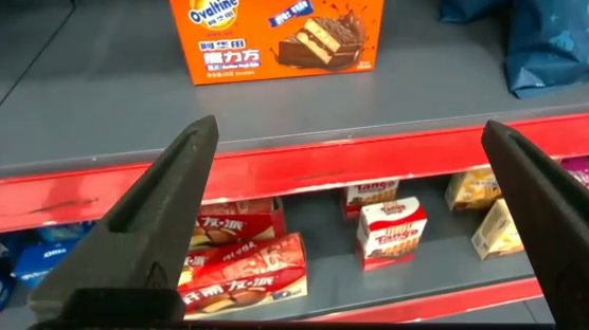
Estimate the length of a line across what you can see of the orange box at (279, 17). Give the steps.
Real size ≈ 17.9 cm
Endpoints: (176, 21), (382, 14)
Size in pixels = √((382 − 176)² + (21 − 14)²) = 206 px
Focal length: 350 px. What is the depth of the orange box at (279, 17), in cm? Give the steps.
Depth = focal length × real size ÷ size in pixels = 350 × 17.9 ÷ 206 = 30.4 cm
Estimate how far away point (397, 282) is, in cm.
62.7
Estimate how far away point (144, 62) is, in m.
0.364
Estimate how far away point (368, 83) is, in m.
0.341
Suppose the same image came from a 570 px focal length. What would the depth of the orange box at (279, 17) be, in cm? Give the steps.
Depth = focal length × real size ÷ size in pixels = 570 × 17.9 ÷ 206 = 49.5 cm
